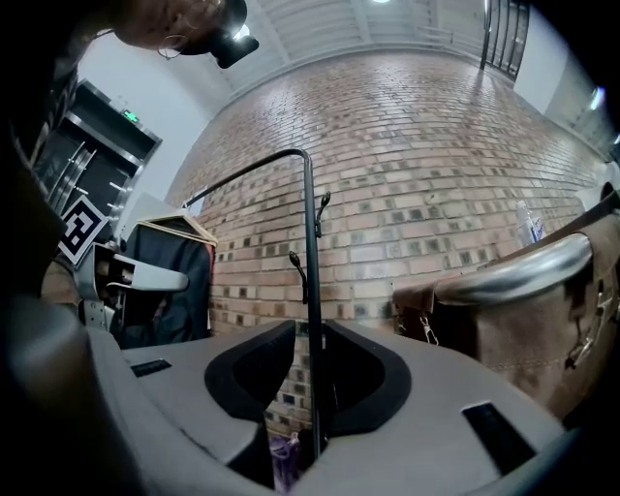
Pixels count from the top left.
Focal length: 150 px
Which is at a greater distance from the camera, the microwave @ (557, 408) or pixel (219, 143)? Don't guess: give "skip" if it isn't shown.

skip

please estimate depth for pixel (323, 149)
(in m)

The depth is 0.716 m.

